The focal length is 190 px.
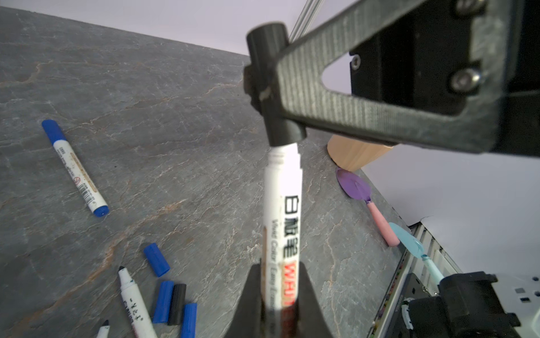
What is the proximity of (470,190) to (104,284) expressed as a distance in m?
0.741

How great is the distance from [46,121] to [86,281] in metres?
0.191

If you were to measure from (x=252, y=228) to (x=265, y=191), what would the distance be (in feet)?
0.823

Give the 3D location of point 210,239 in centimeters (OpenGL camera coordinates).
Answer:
(-8.2, -9.0, -26.6)

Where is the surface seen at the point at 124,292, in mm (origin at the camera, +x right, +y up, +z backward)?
(-142, -112, -192)

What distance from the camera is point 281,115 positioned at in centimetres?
5.9

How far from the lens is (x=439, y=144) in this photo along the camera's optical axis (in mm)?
64

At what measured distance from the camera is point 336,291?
0.314 meters

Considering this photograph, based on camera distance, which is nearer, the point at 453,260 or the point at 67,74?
the point at 67,74

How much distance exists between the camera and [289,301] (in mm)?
67

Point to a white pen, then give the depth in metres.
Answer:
[281,222], 0.066 metres

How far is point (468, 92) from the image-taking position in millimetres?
61

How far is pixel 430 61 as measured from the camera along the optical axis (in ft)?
0.222

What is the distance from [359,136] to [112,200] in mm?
285

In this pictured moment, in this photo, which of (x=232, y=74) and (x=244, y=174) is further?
(x=232, y=74)

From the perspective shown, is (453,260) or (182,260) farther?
(453,260)

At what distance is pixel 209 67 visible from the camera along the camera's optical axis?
19.44 inches

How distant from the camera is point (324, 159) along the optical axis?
1.680 feet
